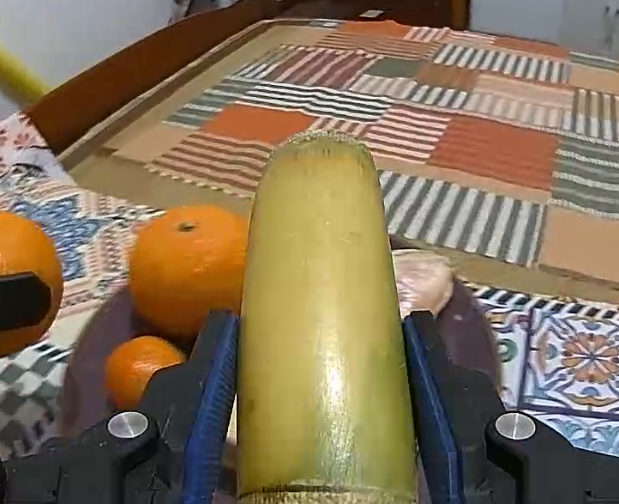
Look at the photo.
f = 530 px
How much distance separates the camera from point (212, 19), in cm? 112.6cm
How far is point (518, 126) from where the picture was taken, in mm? 789mm
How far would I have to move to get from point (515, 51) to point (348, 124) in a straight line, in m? 0.506m
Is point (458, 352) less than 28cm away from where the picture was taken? yes
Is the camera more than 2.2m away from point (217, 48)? no
